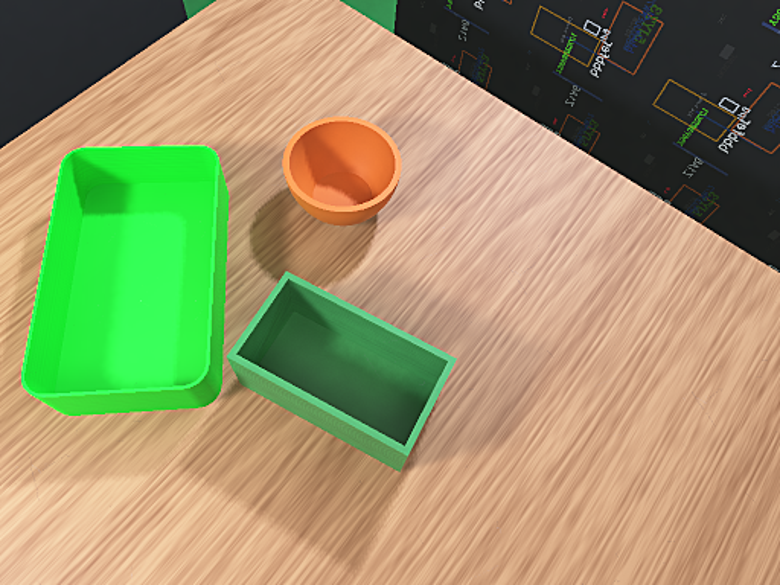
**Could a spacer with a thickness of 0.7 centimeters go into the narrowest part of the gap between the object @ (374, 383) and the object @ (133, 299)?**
Yes.

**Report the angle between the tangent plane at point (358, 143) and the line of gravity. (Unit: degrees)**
18°.

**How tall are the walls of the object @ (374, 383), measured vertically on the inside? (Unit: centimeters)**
4.9 centimeters.

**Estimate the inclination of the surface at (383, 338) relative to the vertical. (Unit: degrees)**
0°.

